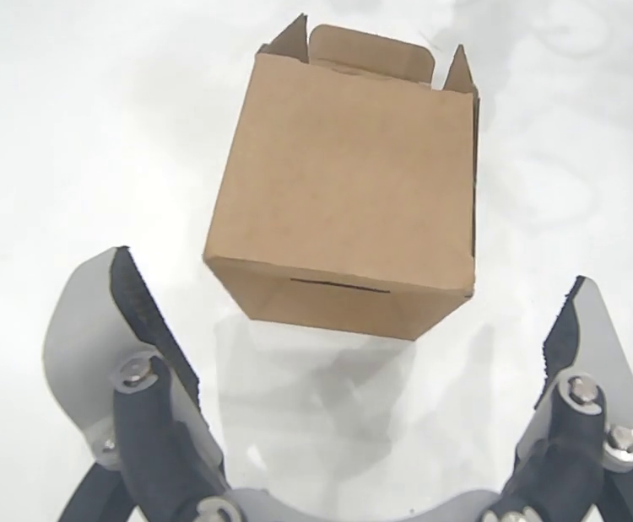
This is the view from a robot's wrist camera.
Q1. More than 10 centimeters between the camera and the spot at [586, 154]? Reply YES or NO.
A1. YES

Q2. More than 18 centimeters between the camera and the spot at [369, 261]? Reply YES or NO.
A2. NO

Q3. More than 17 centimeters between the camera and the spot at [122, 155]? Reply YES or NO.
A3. YES

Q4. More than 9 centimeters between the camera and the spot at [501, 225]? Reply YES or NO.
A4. YES

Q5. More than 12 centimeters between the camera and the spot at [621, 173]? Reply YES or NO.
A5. YES

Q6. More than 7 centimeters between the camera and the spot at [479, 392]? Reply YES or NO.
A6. YES

